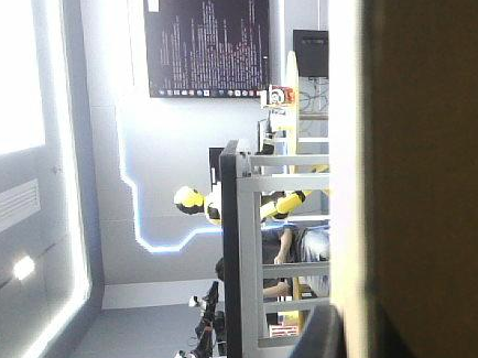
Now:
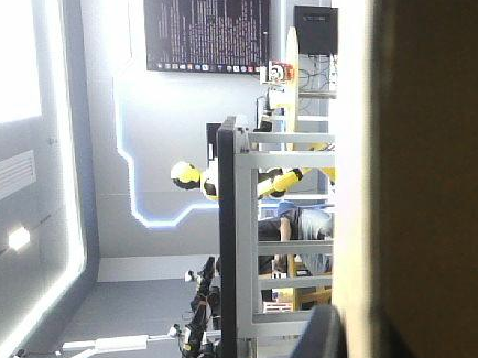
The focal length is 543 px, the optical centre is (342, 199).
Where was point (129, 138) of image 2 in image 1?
[132, 164]
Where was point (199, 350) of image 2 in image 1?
out of view
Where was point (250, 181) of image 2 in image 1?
[253, 204]
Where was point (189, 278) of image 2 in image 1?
[194, 303]
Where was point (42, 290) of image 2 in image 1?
[47, 319]
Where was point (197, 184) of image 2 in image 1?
[201, 208]
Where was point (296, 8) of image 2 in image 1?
[295, 32]
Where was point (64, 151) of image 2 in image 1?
[68, 179]
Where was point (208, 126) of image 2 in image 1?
[211, 150]
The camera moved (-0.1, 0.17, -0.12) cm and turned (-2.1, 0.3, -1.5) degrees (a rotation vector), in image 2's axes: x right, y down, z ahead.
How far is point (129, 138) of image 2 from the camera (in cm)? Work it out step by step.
Same point in image 1: (132, 164)
Lens distortion: small
Without the rotation = (132, 164) rotated by (2.1, -0.3, 1.5) degrees = (129, 138)
Disparity in x = 129 − 129 = 0 px, too small to triangulate
Depth ≈ 576.3 cm
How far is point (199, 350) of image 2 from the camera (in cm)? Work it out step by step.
Same point in image 1: out of view, so can't triangulate
Depth ≈ 194.6 cm
